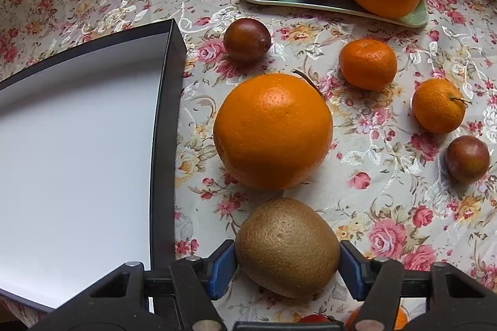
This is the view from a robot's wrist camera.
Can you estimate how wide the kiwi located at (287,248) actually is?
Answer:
2.1 inches
